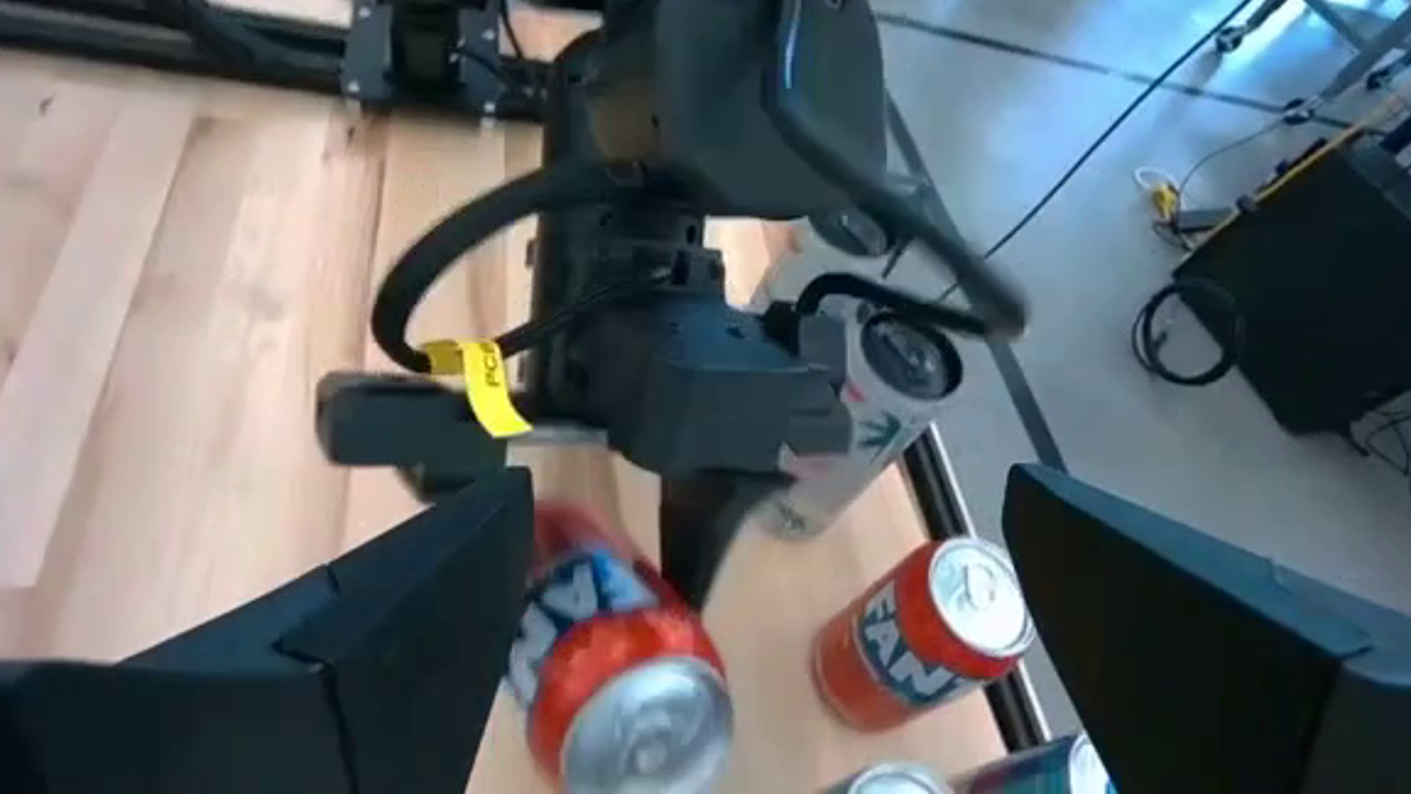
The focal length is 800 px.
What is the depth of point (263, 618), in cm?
6.4
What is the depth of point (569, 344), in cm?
25.1
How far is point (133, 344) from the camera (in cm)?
47.9
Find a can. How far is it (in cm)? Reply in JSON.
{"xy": [932, 635], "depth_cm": 34.8}
